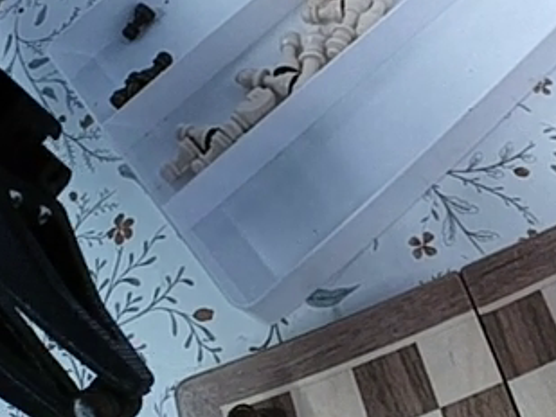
closest to cam between the spot at (35, 204) and the spot at (161, 99)?
A) the spot at (161, 99) B) the spot at (35, 204)
-> B
How far does the spot at (179, 297) lie from the point of view of this shot?
A) 9 centimeters B) 5 centimeters C) 17 centimeters D) 33 centimeters
-> D
What distance is there between the spot at (450, 371) and the spot at (161, 99)?
A) 24 centimeters B) 47 centimeters
-> A
Checking: how far is the spot at (269, 195) from my camera right now?
A) 34 centimeters B) 49 centimeters
-> A
Say the depth of the spot at (162, 292).
A) 33 centimeters B) 17 centimeters C) 131 centimeters D) 66 centimeters
-> A
Estimate the camera's range to the spot at (479, 270).
A) 15 centimeters B) 8 centimeters C) 26 centimeters
-> C
Give me the range from the camera to the spot at (450, 371).
A) 24 centimeters B) 40 centimeters
-> A
